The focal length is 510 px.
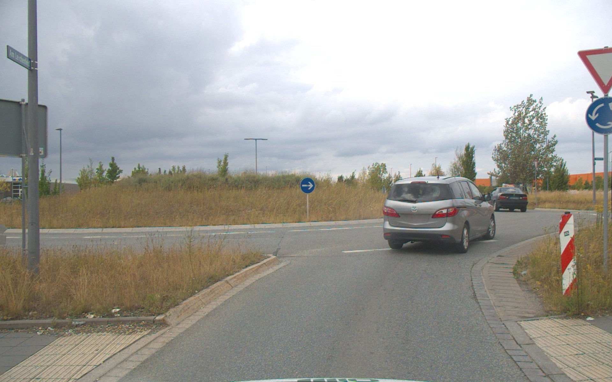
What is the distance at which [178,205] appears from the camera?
21.2 metres

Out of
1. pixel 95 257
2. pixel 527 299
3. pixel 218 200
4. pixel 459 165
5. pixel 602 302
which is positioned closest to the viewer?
pixel 602 302

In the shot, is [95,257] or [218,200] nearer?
[95,257]

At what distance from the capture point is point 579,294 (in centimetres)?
602

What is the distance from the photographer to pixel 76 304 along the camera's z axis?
5.93m

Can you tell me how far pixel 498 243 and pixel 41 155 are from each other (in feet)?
32.9

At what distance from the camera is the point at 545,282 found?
6.69 metres

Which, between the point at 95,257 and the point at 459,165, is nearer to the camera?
the point at 95,257

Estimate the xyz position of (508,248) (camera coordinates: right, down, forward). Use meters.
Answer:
(4.46, 1.31, 11.62)

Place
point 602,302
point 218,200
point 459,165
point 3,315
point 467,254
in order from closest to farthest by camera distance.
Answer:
point 3,315, point 602,302, point 467,254, point 218,200, point 459,165

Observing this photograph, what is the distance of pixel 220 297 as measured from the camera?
7.04 m

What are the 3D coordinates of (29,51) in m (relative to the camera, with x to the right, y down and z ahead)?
(-3.92, -1.80, 7.15)

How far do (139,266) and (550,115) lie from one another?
720 centimetres

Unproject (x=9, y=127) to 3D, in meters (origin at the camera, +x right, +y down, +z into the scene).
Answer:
(-4.96, -0.94, 8.46)

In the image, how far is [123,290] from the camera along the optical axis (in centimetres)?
655

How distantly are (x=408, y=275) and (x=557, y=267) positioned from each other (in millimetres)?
2255

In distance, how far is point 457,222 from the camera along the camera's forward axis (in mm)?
10544

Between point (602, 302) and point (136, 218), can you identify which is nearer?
point (602, 302)

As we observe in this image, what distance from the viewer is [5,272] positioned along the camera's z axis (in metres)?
6.92

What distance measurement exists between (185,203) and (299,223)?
567cm

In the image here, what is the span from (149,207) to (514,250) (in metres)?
15.3

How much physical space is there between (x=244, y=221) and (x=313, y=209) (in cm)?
406

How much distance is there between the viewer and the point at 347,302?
22.1 ft
